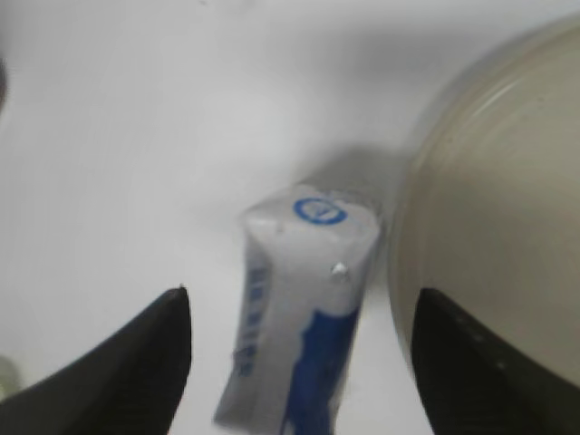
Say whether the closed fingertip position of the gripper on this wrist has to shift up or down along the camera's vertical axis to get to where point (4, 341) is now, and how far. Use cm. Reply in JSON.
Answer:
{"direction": "down", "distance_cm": 3.7}

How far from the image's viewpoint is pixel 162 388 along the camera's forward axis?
10.0 centimetres

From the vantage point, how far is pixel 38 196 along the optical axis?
0.221 metres

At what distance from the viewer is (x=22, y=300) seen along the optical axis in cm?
22.6

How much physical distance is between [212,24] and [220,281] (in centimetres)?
11.8

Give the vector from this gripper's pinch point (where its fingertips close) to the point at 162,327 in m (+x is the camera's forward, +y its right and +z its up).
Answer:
(-0.022, -0.031, 0.006)

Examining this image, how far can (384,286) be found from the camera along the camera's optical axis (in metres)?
0.198

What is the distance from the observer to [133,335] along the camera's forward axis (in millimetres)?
92

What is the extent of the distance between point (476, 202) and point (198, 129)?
0.127 meters

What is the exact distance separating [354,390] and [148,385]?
5.29 inches

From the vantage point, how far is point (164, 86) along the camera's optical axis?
0.208 metres

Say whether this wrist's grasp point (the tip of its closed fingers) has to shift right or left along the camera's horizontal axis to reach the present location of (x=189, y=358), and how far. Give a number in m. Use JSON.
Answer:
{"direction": "left", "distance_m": 0.030}

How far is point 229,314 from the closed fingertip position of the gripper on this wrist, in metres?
0.097

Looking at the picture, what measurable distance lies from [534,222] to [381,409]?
105 millimetres

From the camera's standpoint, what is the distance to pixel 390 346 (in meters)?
0.199

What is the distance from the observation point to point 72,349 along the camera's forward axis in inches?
8.79

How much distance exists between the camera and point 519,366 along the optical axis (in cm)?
8.0

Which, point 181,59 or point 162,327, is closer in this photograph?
point 162,327

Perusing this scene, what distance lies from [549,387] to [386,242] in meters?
0.124

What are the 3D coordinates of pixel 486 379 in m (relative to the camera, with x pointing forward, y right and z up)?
(0.078, 0.034, -0.030)

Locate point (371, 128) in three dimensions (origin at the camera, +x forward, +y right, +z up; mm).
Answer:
(196, 34, 34)

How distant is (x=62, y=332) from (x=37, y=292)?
0.023 metres

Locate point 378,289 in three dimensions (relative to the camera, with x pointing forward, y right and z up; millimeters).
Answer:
(198, 38, -38)

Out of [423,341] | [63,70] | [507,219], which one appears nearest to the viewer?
[423,341]

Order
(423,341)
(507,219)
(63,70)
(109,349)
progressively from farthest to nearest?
(63,70) > (507,219) > (423,341) > (109,349)

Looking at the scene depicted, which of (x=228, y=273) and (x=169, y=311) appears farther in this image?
(x=228, y=273)
